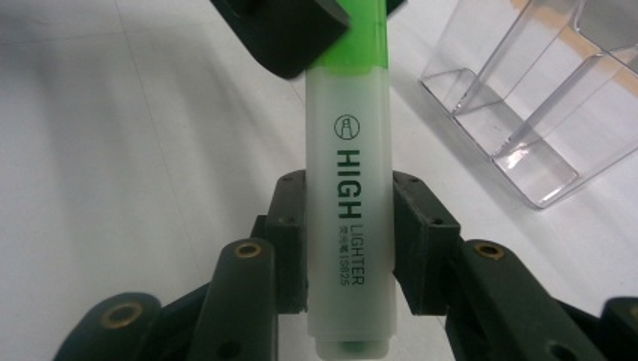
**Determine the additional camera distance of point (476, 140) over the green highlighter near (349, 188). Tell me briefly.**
The additional distance from the camera to point (476, 140), beyond the green highlighter near (349, 188), is 147mm.

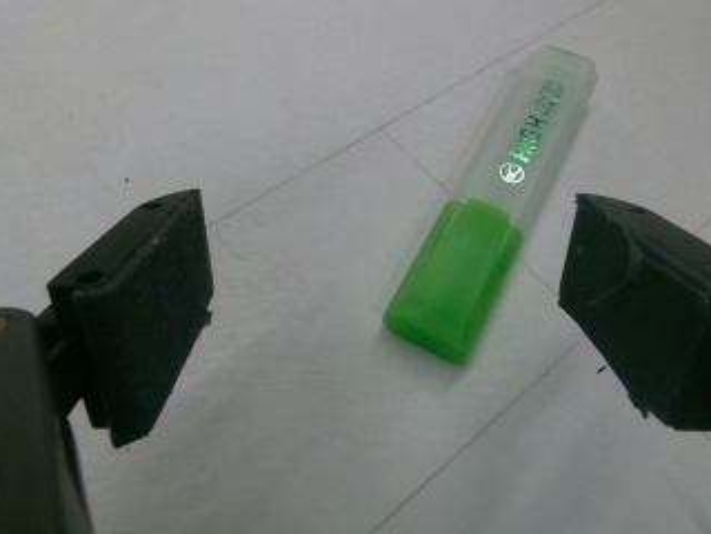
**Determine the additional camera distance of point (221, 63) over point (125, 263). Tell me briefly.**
The additional distance from the camera to point (221, 63), beyond point (125, 263), is 107mm.

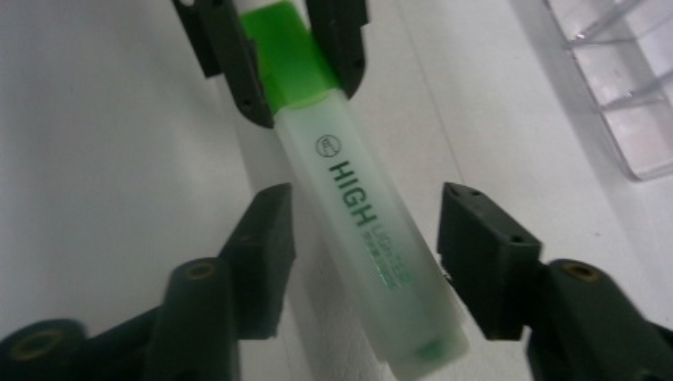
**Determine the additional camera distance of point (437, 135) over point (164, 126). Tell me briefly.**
The additional distance from the camera to point (437, 135), beyond point (164, 126), is 28mm.

